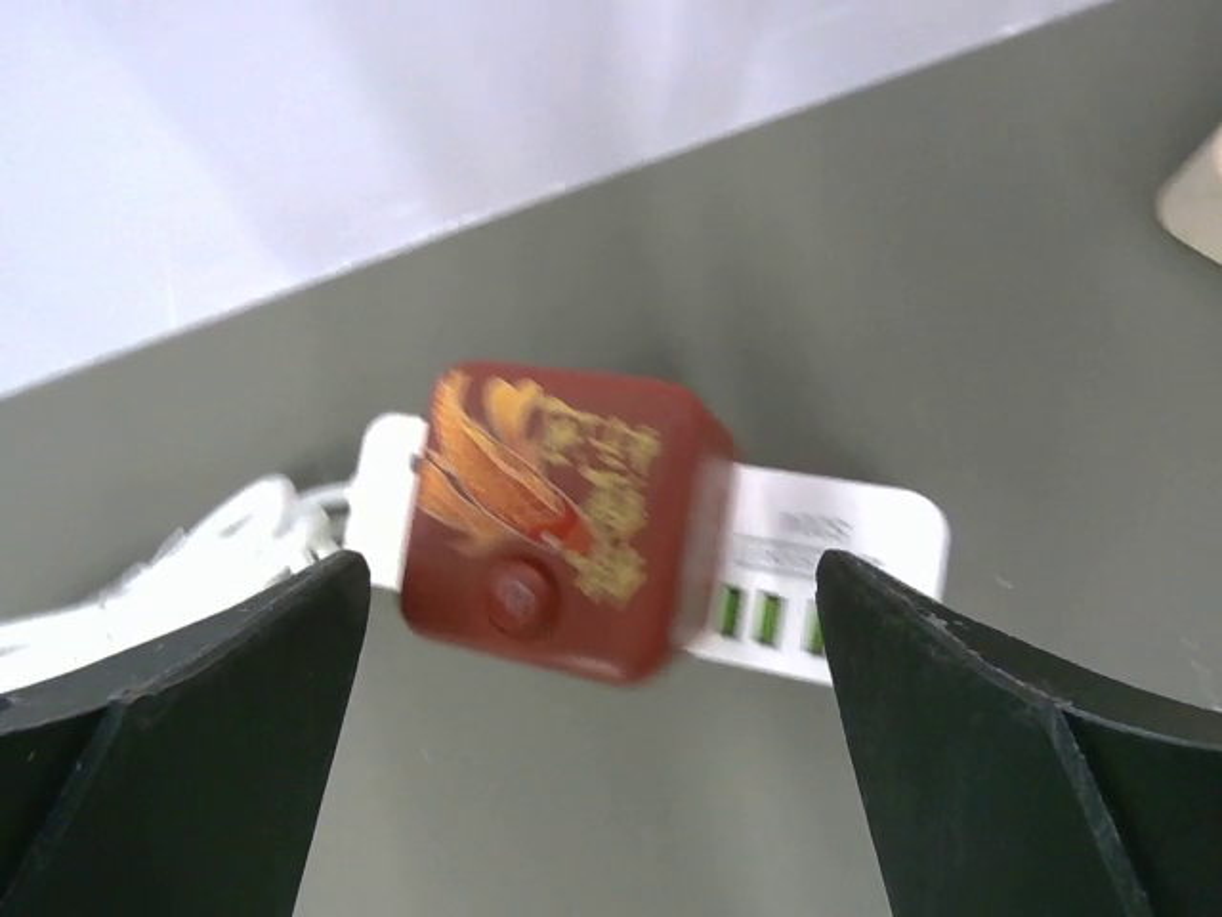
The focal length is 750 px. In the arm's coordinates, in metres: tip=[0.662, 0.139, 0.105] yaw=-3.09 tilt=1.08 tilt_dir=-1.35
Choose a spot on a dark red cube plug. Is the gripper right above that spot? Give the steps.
Dark red cube plug: pixel (564, 516)
Where the gripper would land: (592, 566)
Offset right in the image ~ -0.001 m
Offset up in the image ~ 0.008 m
Image right, in the arm's axes = (cos(yaw), sin(yaw)) = (cos(-3.09), sin(-3.09)) = (-0.999, -0.052)
Image up, in the arm's axes = (-sin(yaw), cos(yaw)) = (0.052, -0.999)
Move = offset right * image right + offset up * image up = -0.001 * (-0.999, -0.052) + 0.008 * (0.052, -0.999) = (0.001, -0.008) m
New position = tip + move = (0.662, 0.139) + (0.001, -0.008) = (0.663, 0.131) m
Distance to move = sqrt(0.001**2 + (-0.008)**2) = 0.008 m
Lined up (within 0.02 m)? 0.008 < 0.02, so yes
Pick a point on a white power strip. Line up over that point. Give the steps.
White power strip: pixel (888, 530)
Where the gripper would land: (592, 566)
Offset right in the image ~ 0.060 m
Offset up in the image ~ 0.010 m
Image right, in the arm's axes = (cos(yaw), sin(yaw)) = (cos(-3.09), sin(-3.09)) = (-0.999, -0.052)
Image up, in the arm's axes = (-sin(yaw), cos(yaw)) = (0.052, -0.999)
Move = offset right * image right + offset up * image up = 0.060 * (-0.999, -0.052) + 0.010 * (0.052, -0.999) = (-0.059, -0.013) m
New position = tip + move = (0.662, 0.139) + (-0.059, -0.013) = (0.603, 0.126) m
Distance to move = sqrt((-0.059)**2 + (-0.013)**2) = 0.060 m
Already lined up (within 0.02 m)? 0.060 >= 0.02, so no
